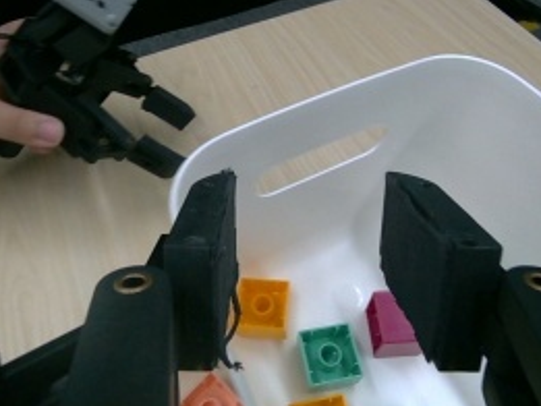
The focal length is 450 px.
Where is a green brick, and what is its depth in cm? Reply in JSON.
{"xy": [328, 355], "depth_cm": 27.0}
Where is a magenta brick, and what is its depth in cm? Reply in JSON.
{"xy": [392, 326], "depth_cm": 26.5}
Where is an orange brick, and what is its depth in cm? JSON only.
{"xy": [264, 305], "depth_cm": 28.4}
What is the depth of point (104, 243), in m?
0.334
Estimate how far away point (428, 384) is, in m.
0.270
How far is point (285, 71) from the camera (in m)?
0.441
